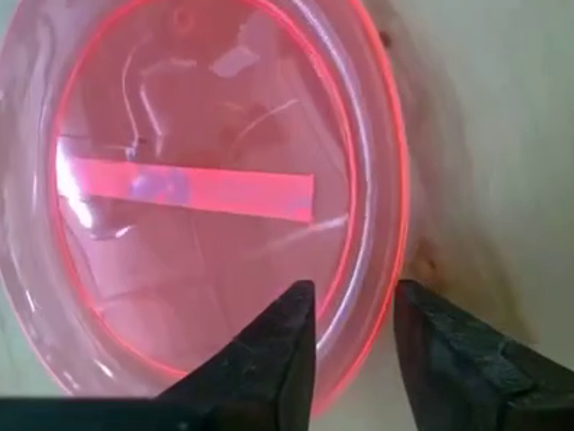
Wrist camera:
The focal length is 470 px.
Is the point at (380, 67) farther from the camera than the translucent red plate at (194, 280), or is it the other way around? The translucent red plate at (194, 280).
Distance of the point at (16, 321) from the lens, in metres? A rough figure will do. 0.19 m.
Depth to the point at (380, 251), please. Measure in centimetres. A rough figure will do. 11 cm.
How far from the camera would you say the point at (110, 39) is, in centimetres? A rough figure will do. 15 cm.
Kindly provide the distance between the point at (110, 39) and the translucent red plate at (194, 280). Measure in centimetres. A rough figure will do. 8 cm.
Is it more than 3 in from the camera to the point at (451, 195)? Yes.
